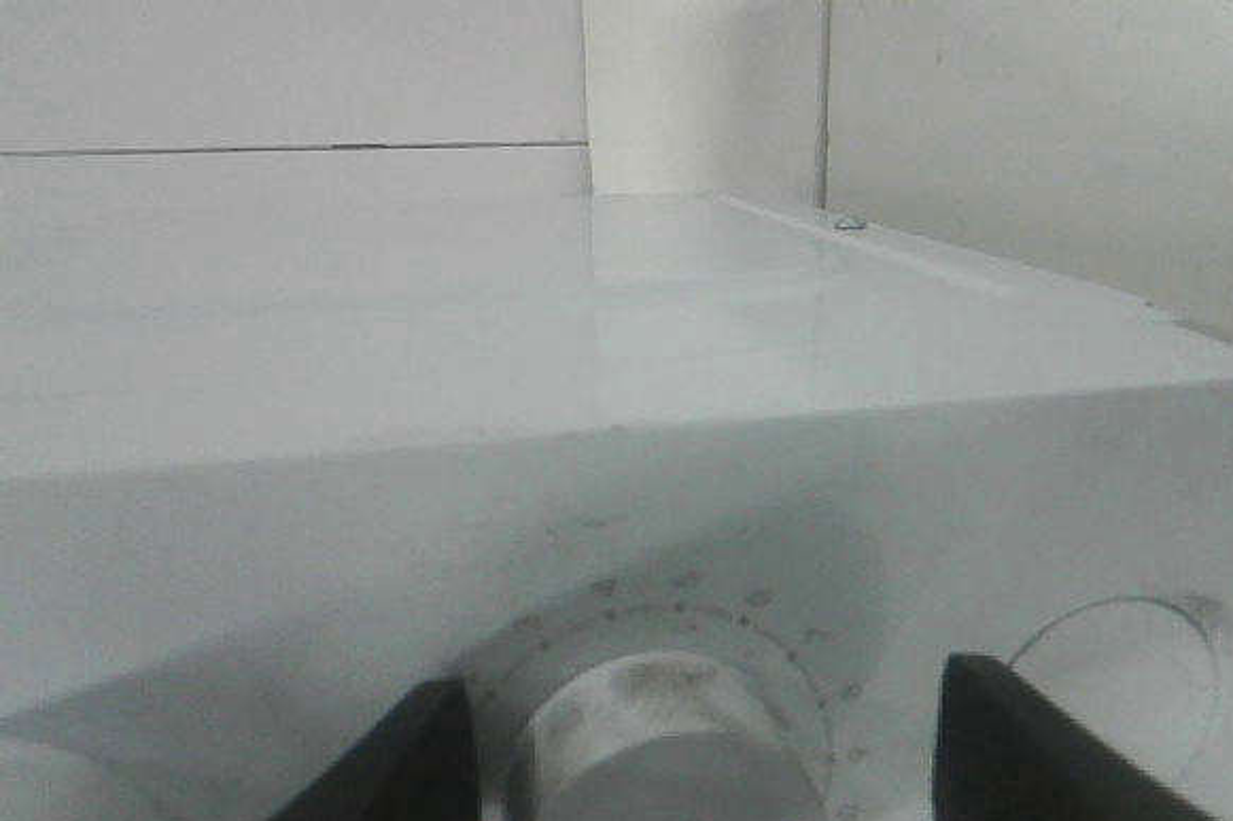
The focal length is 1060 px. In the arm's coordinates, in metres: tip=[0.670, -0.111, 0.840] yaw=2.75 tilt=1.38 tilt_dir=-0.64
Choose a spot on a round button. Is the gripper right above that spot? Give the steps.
Round button: pixel (1115, 679)
Spot straight below the gripper: (682, 745)
Error right in the image ~ -0.005 m, ignoring height (the point only appears right of the landing spot because of the viewpoint)
Error up in the image ~ 0.002 m
Image right, in the arm's axes = (cos(yaw), sin(yaw)) = (cos(2.75), sin(2.75)) = (-0.924, 0.382)
Image up, in the arm's axes = (-sin(yaw), cos(yaw)) = (-0.382, -0.924)
Move = error right * image right + error up * image up = -0.005 * (-0.924, 0.382) + 0.002 * (-0.382, -0.924) = (0.004, -0.004) m
New position = tip + move = (0.670, -0.111) + (0.004, -0.004) = (0.674, -0.115) m
Distance to move = sqrt(0.004**2 + (-0.004)**2) = 0.006 m
Lined up (within 0.02 m)? 0.006 < 0.02, so yes
